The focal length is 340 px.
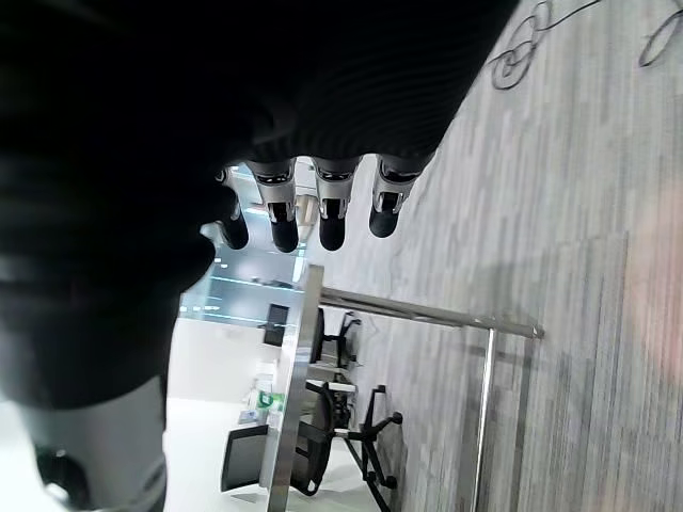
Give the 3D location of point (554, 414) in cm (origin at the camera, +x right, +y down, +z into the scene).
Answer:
(65.9, 41.0, 97.6)

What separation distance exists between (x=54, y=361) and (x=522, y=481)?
1341 mm

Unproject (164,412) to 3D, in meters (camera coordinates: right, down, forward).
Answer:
(-0.036, 0.031, 0.075)

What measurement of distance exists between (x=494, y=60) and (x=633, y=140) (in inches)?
39.12

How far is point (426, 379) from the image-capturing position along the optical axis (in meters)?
1.634

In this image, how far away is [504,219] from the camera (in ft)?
4.426

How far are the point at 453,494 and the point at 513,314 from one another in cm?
73.5

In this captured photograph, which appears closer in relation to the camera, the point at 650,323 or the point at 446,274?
the point at 650,323

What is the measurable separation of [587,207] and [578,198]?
0.046 meters

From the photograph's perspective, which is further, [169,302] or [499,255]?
[499,255]

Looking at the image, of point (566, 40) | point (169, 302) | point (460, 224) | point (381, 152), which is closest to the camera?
point (169, 302)

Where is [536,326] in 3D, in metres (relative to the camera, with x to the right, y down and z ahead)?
(0.680, 0.177, 1.094)

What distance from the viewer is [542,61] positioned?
129.8 cm

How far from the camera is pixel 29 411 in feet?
0.192

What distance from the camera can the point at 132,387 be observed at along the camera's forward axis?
0.063 meters

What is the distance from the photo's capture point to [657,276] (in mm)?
763

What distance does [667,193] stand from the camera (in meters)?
0.771

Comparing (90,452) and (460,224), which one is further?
(460,224)

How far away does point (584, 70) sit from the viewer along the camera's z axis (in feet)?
3.562

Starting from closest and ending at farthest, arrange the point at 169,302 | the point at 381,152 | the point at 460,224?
the point at 169,302 → the point at 381,152 → the point at 460,224

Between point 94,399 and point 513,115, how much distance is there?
1.717 meters

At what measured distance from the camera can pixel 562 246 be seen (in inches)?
41.34

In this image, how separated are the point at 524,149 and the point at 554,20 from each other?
0.479 m
